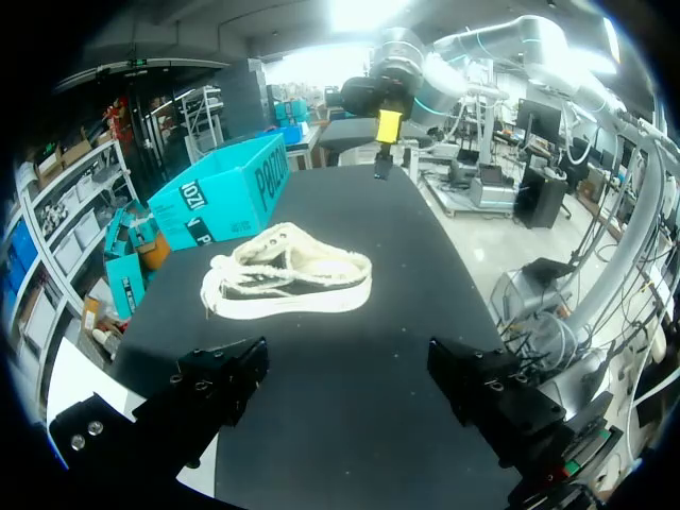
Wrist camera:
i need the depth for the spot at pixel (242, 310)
around 29.4 centimetres
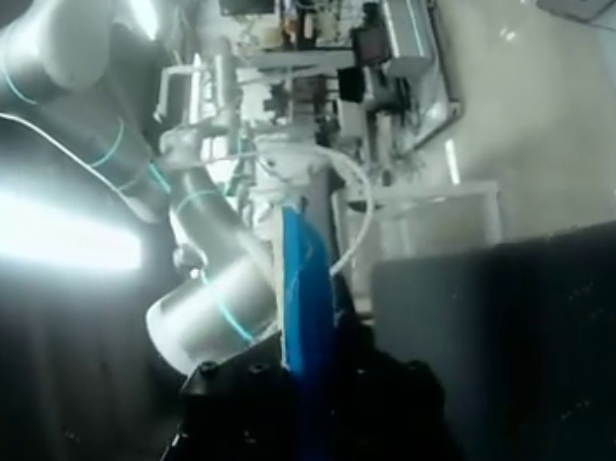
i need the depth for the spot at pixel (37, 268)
around 263.6 centimetres
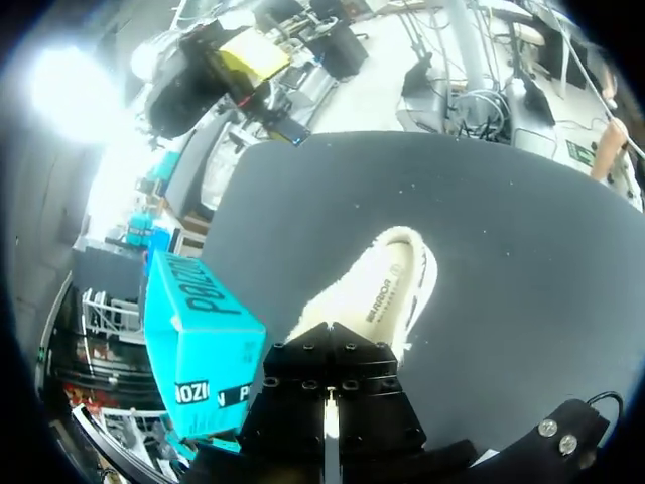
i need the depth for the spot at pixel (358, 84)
around 148.4 centimetres
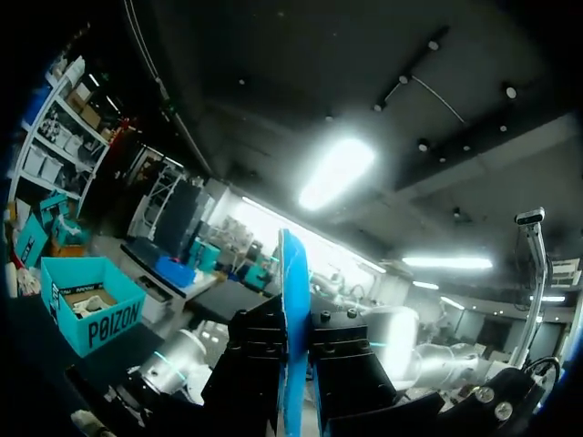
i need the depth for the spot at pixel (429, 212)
around 293.5 centimetres
